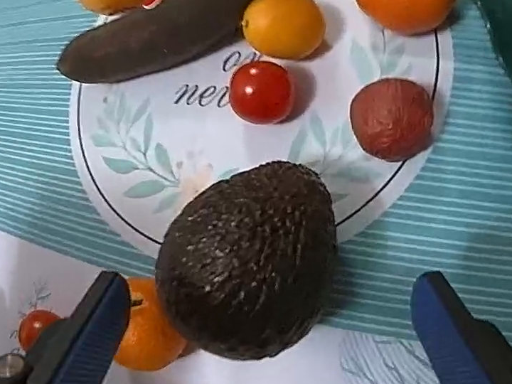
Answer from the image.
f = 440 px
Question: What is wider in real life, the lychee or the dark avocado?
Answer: The dark avocado.

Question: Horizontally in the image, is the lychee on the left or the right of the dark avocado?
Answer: Right.

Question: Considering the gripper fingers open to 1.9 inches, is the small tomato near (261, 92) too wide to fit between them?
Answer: No.

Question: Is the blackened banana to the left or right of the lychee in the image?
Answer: Left.

